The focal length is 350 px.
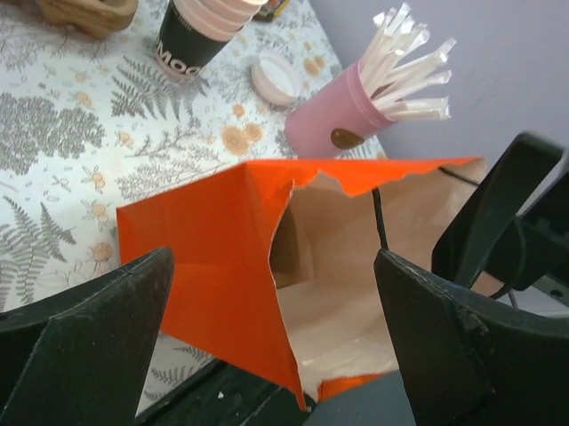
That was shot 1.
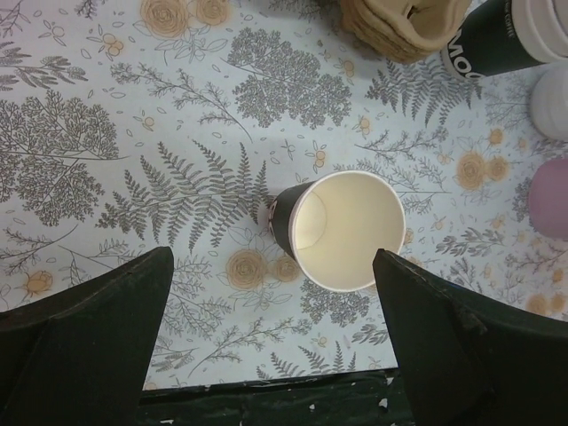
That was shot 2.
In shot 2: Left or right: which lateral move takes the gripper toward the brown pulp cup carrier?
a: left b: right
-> b
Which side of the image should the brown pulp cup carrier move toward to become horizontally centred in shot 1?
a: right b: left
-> a
